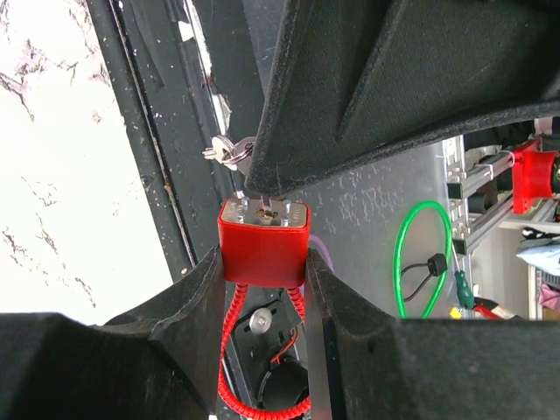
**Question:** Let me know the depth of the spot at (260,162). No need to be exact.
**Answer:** about 11 cm

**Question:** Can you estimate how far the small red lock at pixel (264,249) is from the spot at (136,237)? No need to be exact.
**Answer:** about 21 cm

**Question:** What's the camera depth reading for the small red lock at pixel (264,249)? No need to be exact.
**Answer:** about 12 cm

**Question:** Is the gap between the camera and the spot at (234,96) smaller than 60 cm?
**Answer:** yes

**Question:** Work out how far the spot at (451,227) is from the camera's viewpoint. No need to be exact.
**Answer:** about 67 cm

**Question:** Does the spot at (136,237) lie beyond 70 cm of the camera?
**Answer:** no

